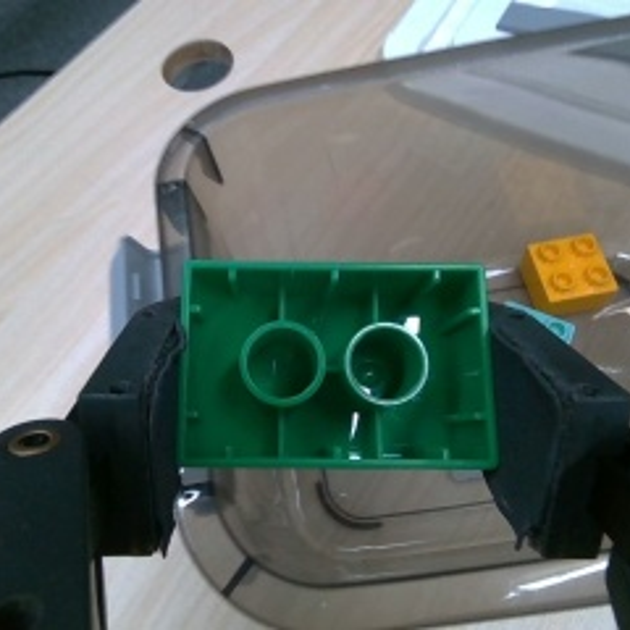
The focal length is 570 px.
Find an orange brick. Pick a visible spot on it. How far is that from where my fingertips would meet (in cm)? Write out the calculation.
Where the fingertips would meet: pixel (326, 353), depth ≈ 11.4 cm
Orange brick: pixel (565, 269), depth ≈ 26.4 cm
Ahead = object depth − fingertip depth = 26.4 − 11.4 = 15.0 cm
Right of the fingertips ≈ 12.4 cm
Down from the fingertips ≈ -2.9 cm
Total distance = √(ahead² + right² + down²) = √(15.0² + 12.4² + (-2.9)²) = 19.7 cm
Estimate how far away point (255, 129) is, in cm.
19.7
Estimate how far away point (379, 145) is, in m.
0.215
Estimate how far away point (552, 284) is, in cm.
26.1
